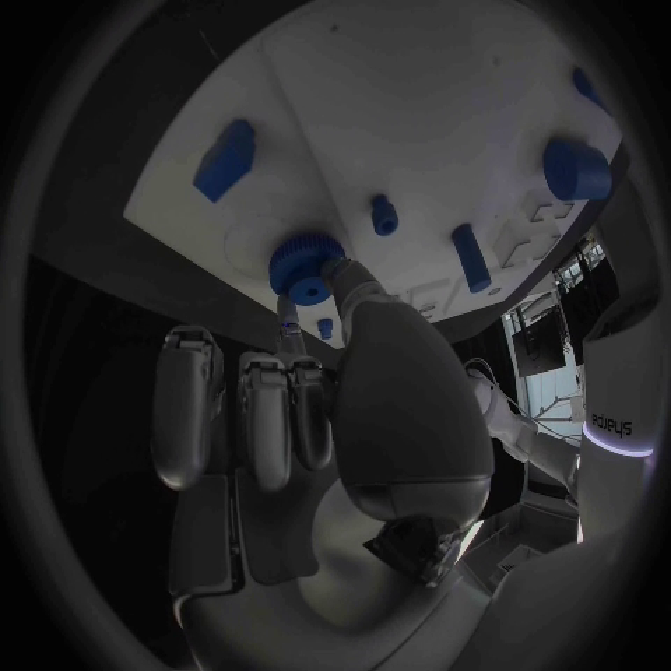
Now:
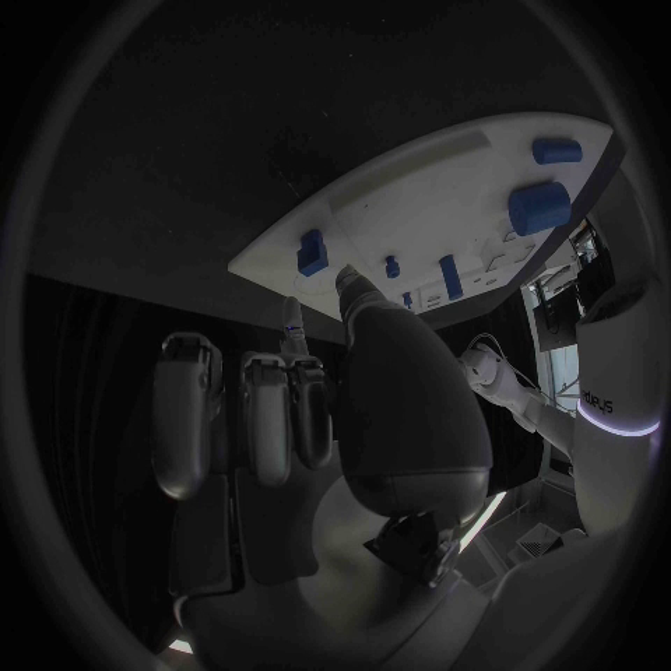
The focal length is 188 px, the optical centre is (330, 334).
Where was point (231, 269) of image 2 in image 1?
[130, 217]
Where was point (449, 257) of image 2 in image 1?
[466, 228]
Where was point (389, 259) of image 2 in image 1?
[379, 200]
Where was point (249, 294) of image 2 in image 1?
[172, 272]
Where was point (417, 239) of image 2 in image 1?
[428, 169]
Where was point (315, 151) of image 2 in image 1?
out of view
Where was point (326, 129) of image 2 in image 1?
out of view
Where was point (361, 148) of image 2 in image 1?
out of view
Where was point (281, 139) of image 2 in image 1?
out of view
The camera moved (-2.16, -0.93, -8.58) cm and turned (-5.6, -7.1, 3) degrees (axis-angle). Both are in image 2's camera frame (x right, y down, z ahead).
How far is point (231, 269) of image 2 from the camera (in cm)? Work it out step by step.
Match in image 1: (130, 217)
Lens distortion: too large to triangulate
Estimated depth: about 16.2 cm
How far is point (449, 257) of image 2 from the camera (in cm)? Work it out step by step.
Match in image 1: (466, 228)
Lens distortion: too large to triangulate
Estimated depth: about 17.1 cm
